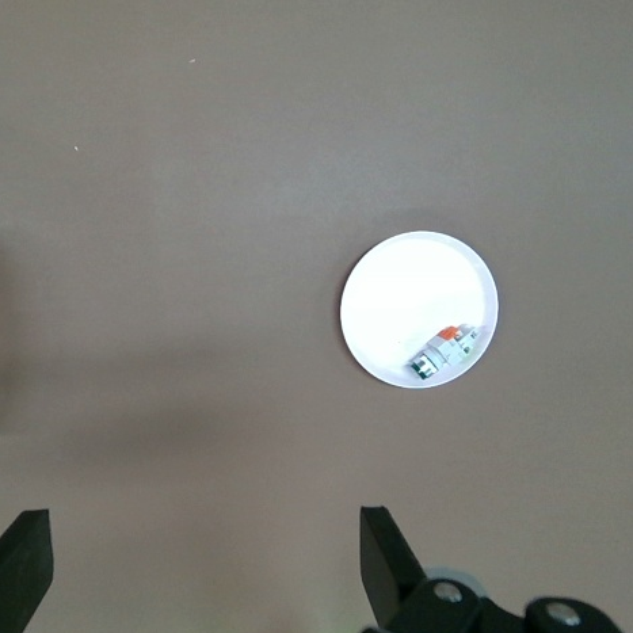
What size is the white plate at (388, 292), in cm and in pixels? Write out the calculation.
Physical size ≈ 18.6 cm
Opposite edges: (383, 381), (454, 238)
Apparent size = √((454 − 383)² + (381 − 238)²) = 160 px
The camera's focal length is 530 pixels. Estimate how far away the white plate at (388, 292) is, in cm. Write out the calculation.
Depth = focal length × physical size ÷ apparent size = 530 × 18.6 ÷ 160 = 61.6 cm
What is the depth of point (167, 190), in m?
0.616
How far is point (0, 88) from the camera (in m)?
0.604
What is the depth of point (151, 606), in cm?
68.5
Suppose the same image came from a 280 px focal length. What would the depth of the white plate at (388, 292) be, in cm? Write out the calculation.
Depth = focal length × physical size ÷ apparent size = 280 × 18.6 ÷ 160 = 32.5 cm
